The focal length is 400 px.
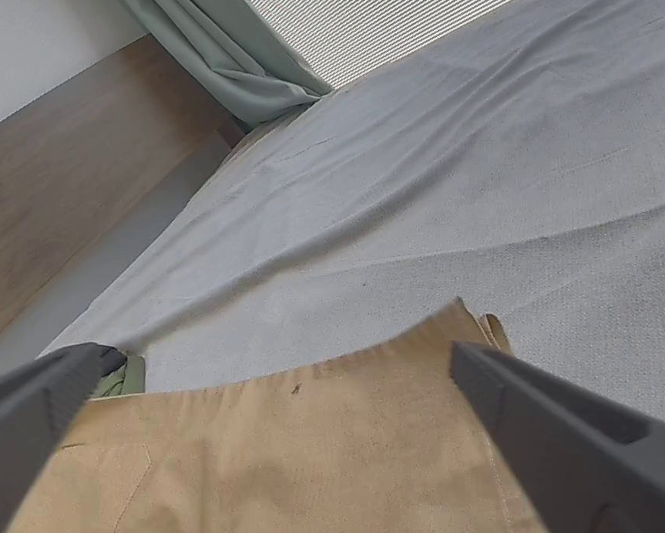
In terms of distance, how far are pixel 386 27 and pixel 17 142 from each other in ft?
3.272

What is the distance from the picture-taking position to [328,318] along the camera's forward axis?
14.01 inches

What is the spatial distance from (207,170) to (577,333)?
112.3cm

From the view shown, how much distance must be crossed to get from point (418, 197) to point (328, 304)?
140 mm

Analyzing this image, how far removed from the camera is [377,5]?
0.871 m

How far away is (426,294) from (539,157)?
0.157 meters

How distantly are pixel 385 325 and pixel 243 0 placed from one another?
3.171 ft

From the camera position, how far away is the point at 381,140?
57.7 centimetres

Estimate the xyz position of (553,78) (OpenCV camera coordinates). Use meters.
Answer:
(0.257, -0.193, 0.392)

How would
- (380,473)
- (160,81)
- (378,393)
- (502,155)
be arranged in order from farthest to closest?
(160,81) > (502,155) > (378,393) > (380,473)

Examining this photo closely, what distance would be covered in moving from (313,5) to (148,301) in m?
0.849

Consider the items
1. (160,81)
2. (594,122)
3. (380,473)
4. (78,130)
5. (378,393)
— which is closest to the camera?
(380,473)

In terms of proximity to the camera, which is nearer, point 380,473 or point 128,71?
point 380,473

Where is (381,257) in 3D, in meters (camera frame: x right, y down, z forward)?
(0.045, -0.008, 0.373)

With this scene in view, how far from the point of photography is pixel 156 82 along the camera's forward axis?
41.02 inches

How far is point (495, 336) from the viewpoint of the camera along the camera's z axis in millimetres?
238

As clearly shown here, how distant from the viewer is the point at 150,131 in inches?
40.33

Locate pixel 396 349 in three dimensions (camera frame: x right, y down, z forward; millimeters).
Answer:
(43, 56, 278)

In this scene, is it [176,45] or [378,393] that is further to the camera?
[176,45]

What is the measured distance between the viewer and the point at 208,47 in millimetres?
966

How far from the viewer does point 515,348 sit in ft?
0.760

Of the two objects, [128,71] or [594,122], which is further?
[128,71]

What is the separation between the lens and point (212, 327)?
455mm
